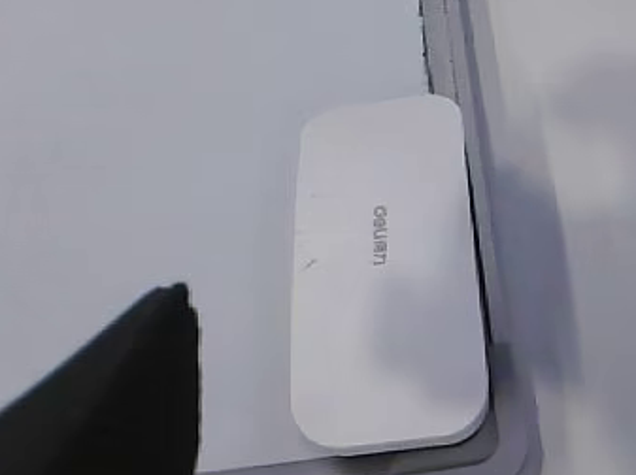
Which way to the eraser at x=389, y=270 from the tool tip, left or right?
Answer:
Left, no doubt.
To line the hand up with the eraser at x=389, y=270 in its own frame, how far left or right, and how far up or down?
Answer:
Move the gripper 0.4 in to the left and 3.5 in down.
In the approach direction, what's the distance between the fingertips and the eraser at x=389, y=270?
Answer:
About 6.2 in, forward only.
